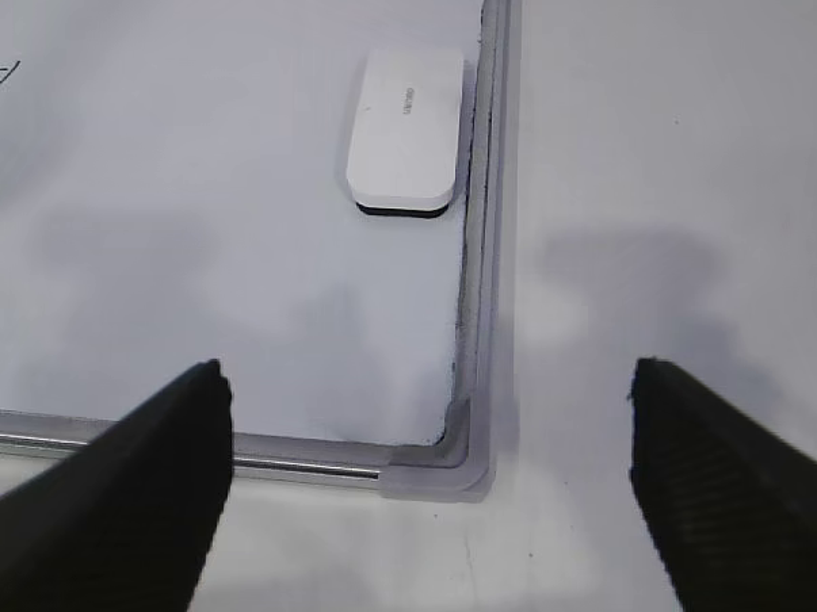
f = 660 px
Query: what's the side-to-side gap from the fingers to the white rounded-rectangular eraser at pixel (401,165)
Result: 1.1 cm left
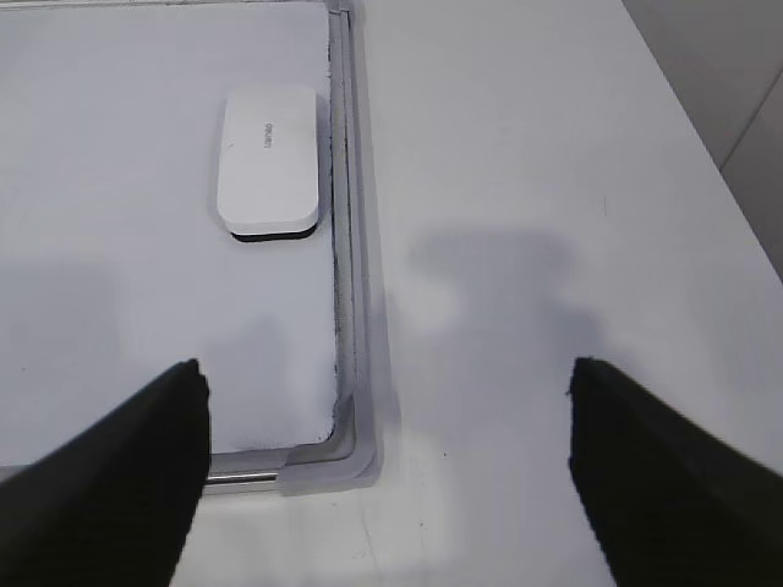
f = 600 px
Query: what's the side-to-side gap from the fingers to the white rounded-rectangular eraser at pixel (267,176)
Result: 7.1 cm left
